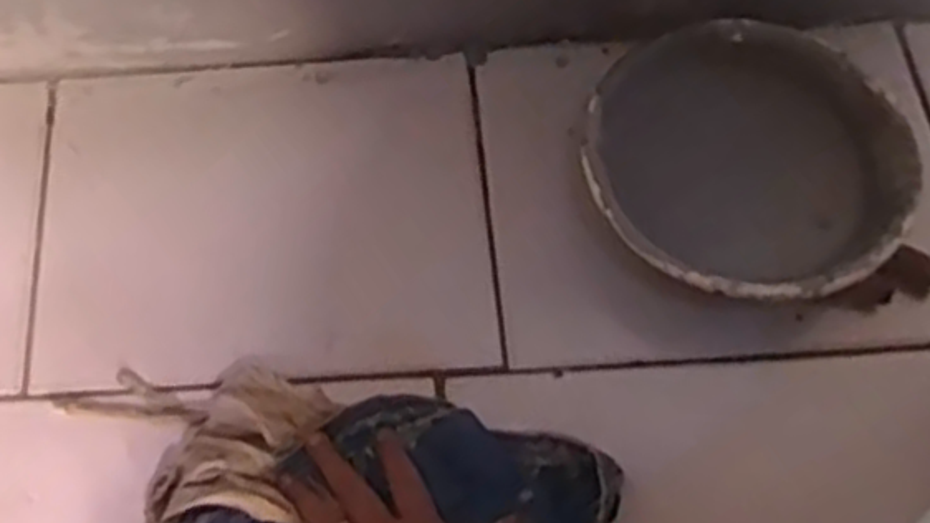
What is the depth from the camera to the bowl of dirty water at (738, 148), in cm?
69.6
